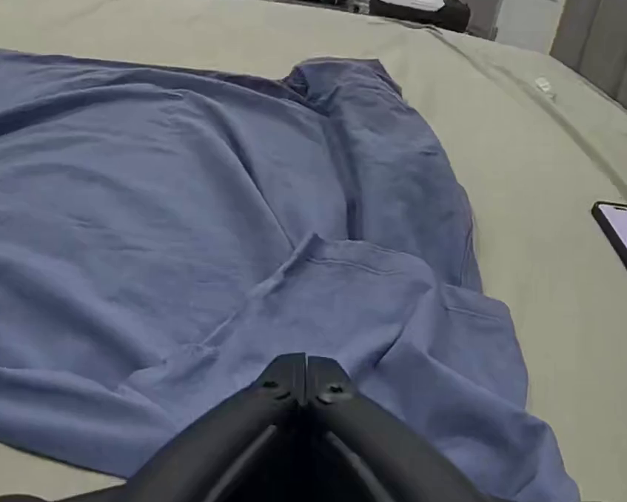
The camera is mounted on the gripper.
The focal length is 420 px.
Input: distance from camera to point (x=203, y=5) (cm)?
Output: 77.2
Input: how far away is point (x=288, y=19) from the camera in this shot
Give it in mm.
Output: 763
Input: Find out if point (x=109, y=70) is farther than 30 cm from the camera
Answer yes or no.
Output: yes
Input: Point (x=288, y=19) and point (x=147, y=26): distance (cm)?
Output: 29.5
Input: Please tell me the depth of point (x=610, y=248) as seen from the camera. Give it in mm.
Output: 345
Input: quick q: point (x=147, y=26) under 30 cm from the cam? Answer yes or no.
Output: no
